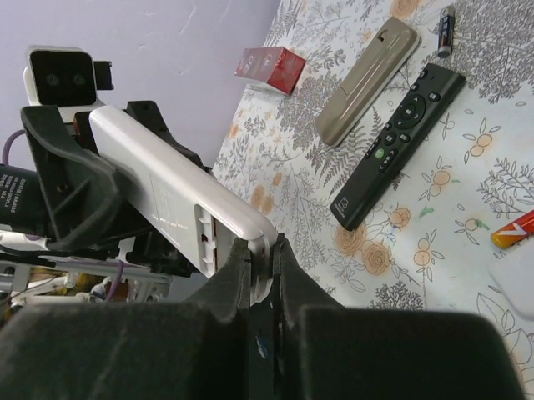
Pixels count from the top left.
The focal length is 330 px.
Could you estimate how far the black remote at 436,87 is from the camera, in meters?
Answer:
0.247 m
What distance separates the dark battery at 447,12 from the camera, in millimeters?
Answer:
263 mm
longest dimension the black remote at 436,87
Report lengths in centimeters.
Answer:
14.8 cm
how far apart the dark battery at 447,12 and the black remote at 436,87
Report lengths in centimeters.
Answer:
7.0 cm
